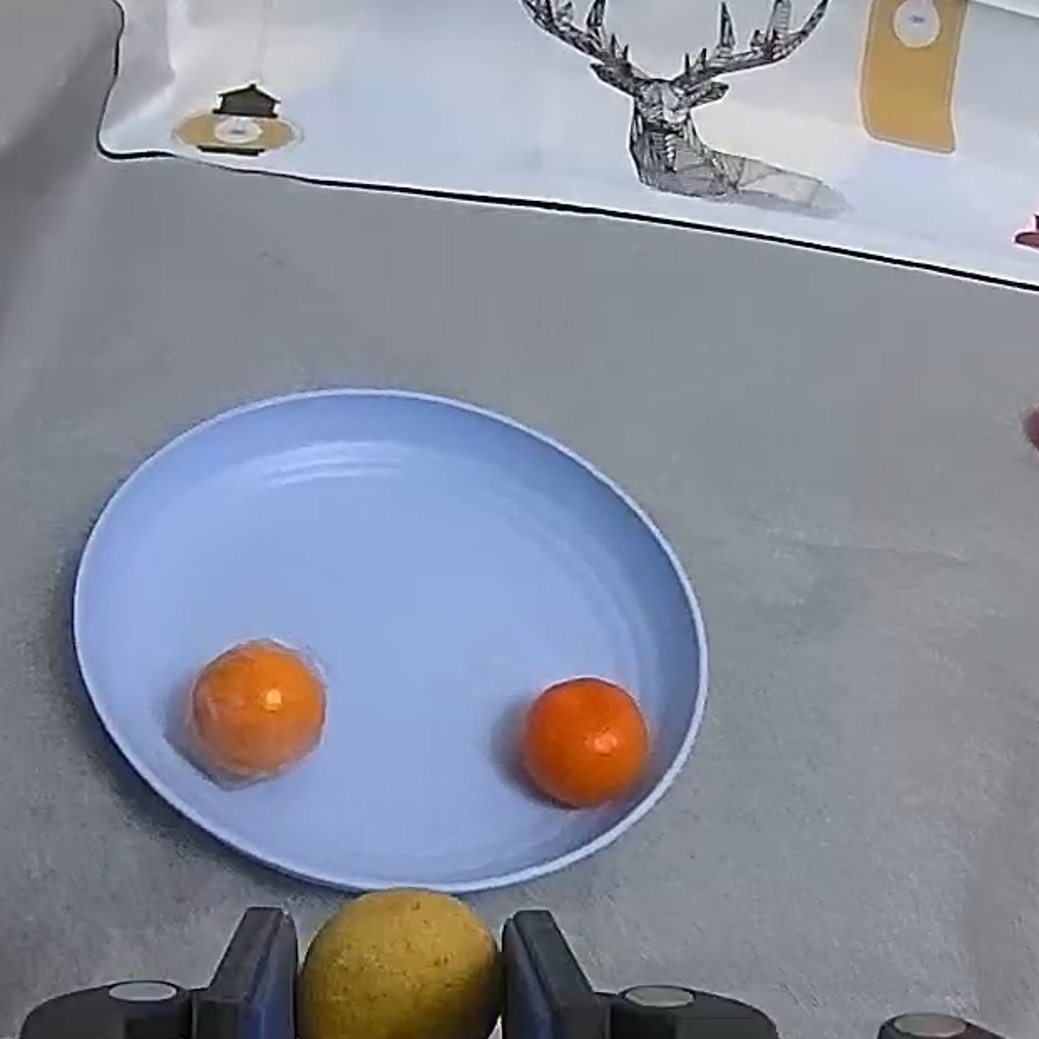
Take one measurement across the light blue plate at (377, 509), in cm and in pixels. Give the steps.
True size ≈ 19.8 cm
Opposite edges: (72, 641), (708, 641)
Apparent size = 708 - 72 = 636 px
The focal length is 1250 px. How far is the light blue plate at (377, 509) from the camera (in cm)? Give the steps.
Depth = focal length * true size / apparent size = 1250 * 19.8 / 636 = 38.9 cm
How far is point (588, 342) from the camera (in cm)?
52.2
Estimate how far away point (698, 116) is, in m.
0.648
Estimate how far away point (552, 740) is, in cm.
36.0
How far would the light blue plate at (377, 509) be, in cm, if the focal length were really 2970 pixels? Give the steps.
Depth = focal length * true size / apparent size = 2970 * 19.8 / 636 = 92.5 cm
